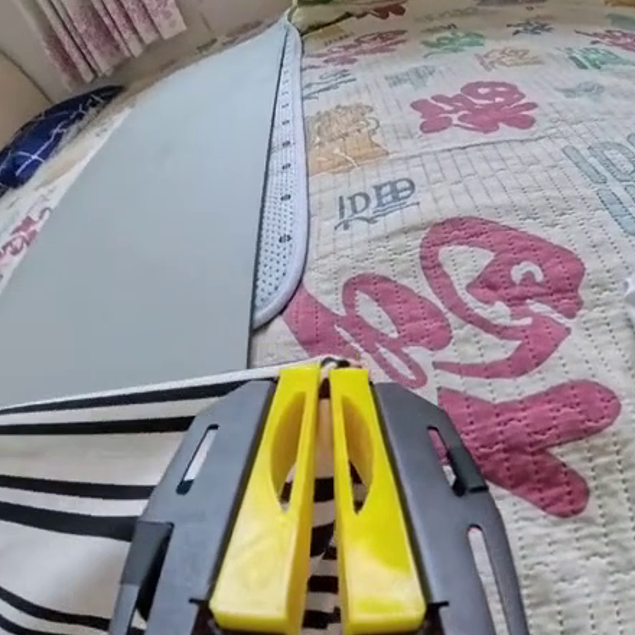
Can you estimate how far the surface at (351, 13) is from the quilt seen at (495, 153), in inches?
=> 39.4 inches
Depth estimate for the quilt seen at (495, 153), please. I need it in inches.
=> 16.5 inches
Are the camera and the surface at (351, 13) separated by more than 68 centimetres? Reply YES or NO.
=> YES
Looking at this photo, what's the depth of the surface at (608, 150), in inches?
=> 14.4 inches
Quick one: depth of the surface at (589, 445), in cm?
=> 20.7 centimetres
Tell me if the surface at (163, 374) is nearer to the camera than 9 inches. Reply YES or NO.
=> NO
